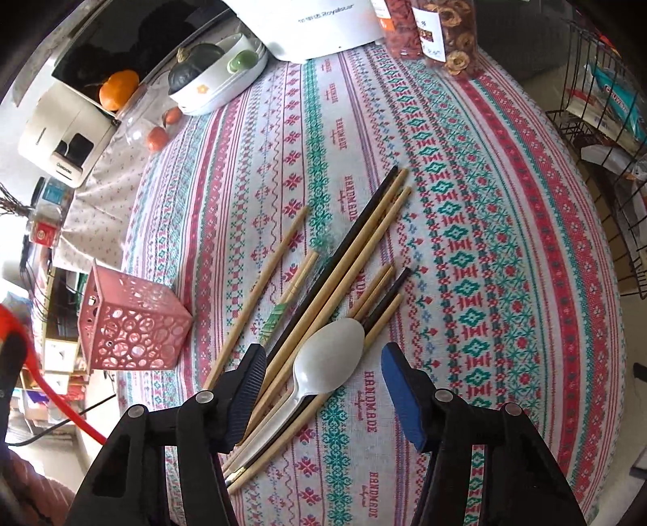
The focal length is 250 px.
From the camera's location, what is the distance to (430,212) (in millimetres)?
149

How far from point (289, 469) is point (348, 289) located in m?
0.143

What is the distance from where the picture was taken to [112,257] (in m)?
0.547

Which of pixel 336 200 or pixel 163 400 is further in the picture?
pixel 163 400

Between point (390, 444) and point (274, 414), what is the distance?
0.267ft

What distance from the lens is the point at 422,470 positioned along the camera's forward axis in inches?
4.50

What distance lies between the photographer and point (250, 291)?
0.630 feet

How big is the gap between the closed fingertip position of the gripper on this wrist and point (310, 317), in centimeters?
3.8

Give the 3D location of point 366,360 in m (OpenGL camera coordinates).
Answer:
(0.025, -0.047, -0.147)

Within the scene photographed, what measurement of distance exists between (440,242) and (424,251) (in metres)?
0.011

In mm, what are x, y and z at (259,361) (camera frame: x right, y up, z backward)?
(-29, -34, -104)

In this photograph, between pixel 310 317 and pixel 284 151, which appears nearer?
pixel 310 317

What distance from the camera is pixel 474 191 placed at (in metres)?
0.139

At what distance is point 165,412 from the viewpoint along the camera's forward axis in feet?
0.220

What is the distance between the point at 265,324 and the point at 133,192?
65.5 centimetres

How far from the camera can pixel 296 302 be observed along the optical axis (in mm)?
173

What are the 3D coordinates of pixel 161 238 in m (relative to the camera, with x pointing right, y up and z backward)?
(-0.208, 0.058, -0.264)

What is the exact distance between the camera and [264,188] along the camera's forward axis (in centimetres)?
21.0

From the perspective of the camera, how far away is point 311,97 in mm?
215

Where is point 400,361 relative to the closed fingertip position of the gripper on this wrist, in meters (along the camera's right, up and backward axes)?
(0.031, 0.004, 0.031)

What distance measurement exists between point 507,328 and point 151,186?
18.91 inches

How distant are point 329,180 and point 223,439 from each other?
0.599 ft

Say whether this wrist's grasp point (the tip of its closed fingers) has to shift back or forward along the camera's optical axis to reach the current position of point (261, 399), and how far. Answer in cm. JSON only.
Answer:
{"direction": "forward", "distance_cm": 3.3}

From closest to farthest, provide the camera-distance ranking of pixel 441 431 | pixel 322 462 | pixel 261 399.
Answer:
1. pixel 441 431
2. pixel 322 462
3. pixel 261 399

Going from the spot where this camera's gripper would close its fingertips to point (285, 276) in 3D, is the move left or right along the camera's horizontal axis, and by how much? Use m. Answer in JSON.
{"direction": "left", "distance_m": 0.031}

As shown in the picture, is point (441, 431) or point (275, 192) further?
point (275, 192)

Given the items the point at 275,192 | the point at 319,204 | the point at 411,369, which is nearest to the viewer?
the point at 411,369
